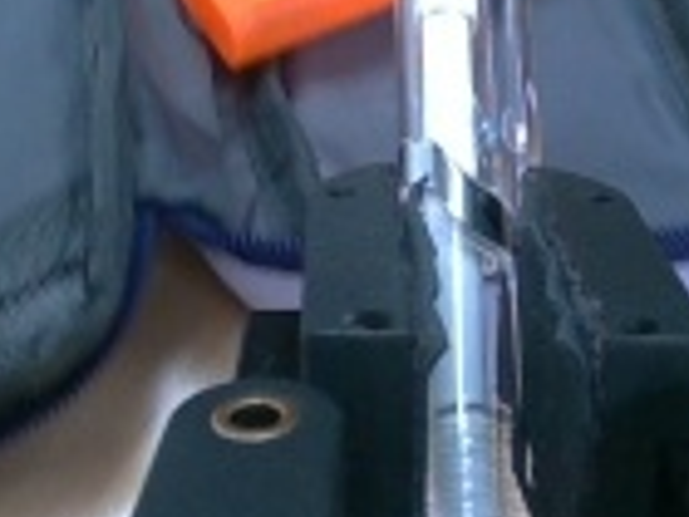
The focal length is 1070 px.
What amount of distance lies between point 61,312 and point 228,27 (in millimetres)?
69

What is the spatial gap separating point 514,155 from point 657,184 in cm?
10.5

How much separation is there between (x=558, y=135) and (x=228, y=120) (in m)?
0.07

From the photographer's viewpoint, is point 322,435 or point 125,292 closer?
point 322,435

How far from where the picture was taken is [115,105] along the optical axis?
17.1 cm

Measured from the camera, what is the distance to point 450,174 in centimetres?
10.5

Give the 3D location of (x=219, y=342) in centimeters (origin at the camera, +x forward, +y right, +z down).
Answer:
(19.2, -2.2, 1.5)

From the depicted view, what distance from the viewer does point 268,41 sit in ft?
0.65

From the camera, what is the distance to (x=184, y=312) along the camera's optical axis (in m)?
0.19

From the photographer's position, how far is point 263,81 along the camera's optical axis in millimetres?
209

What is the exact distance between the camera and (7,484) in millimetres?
175

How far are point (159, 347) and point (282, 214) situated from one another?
3.2cm

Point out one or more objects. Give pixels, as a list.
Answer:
- clear pen (469, 56)

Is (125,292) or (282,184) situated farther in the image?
(282,184)

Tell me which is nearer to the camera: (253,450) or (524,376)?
(253,450)

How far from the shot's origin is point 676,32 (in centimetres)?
23.1

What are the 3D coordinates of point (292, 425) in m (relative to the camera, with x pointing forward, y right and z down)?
(0.075, -0.004, 0.012)

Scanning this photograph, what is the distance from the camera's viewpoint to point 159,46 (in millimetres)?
197
